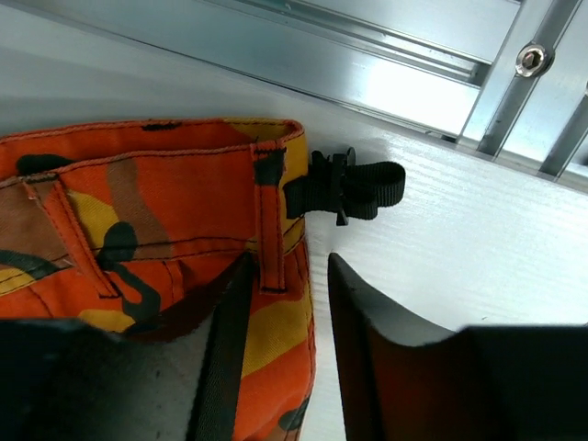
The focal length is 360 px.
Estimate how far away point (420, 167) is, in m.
0.139
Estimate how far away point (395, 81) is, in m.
0.141
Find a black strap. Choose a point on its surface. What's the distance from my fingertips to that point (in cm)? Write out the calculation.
Where the fingertips would meet: at (288, 263), depth ≈ 14.9 cm
Black strap: at (345, 188), depth ≈ 13.2 cm
Forward = object depth - fingertip depth = 13.2 - 14.9 = -1.7 cm
Right of the fingertips ≈ 2.1 cm
Down from the fingertips ≈ -2.9 cm
Total distance = sqrt(forward^2 + right^2 + down^2) = sqrt((-1.7)^2 + 2.1^2 + (-2.9)^2) = 4.0 cm
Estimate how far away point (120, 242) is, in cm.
14.2
